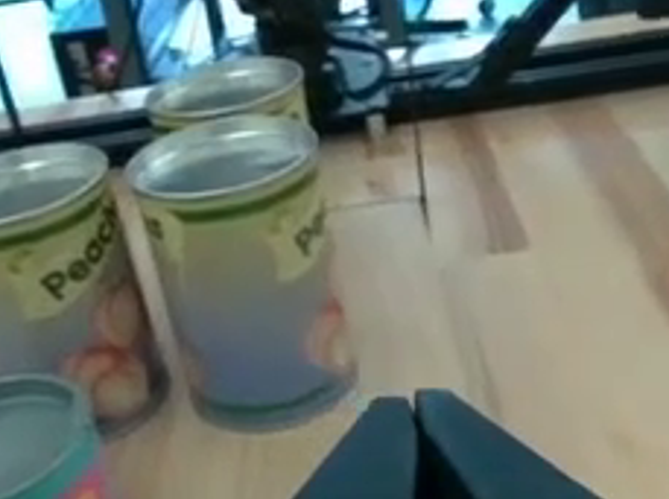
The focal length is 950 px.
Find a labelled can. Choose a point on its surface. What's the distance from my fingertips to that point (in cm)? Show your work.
Where the fingertips would meet: at (406, 435), depth ≈ 11.0 cm
Labelled can: at (223, 176), depth ≈ 32.7 cm
Forward = object depth - fingertip depth = 32.7 - 11.0 = 21.7 cm
Right of the fingertips ≈ -4.3 cm
Down from the fingertips ≈ -5.1 cm
Straight-line distance = sqrt(forward^2 + right^2 + down^2) = sqrt(21.7^2 + (-4.3)^2 + (-5.1)^2) = 22.7 cm
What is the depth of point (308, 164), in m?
0.323
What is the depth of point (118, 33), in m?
1.971
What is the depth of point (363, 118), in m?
0.714
